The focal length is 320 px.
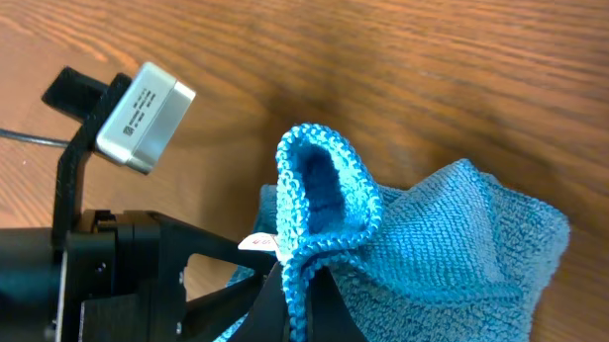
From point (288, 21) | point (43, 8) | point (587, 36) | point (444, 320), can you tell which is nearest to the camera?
point (444, 320)

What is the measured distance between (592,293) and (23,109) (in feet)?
1.702

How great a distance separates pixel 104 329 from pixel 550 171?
21.3 cm

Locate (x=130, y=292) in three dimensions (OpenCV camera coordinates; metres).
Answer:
(-0.061, 0.042, 0.110)

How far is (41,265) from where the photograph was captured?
0.112m

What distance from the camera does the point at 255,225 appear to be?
21.3 centimetres

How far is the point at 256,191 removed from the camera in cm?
22.9

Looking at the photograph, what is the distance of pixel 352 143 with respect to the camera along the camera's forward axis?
21.3 centimetres

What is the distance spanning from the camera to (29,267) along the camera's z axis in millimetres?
110

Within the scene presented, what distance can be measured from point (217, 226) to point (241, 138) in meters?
0.068

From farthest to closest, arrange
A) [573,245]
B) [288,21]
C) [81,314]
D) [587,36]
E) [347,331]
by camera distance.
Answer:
[288,21], [587,36], [573,245], [81,314], [347,331]

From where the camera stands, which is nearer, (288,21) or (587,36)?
(587,36)

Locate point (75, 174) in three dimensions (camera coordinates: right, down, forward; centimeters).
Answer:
(-8.7, 0.1, 11.9)

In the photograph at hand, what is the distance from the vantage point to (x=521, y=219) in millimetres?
157

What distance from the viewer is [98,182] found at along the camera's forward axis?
0.286m

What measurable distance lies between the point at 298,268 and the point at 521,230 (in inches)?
5.15

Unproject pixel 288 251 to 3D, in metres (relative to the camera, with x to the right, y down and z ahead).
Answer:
(-0.004, 0.020, 0.082)

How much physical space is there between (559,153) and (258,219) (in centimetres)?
17.5

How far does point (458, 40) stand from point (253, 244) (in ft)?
0.588

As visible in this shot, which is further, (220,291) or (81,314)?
(220,291)

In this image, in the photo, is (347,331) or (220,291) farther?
(220,291)

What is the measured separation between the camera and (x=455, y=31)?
0.682ft

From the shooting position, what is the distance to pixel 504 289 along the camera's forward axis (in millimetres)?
143
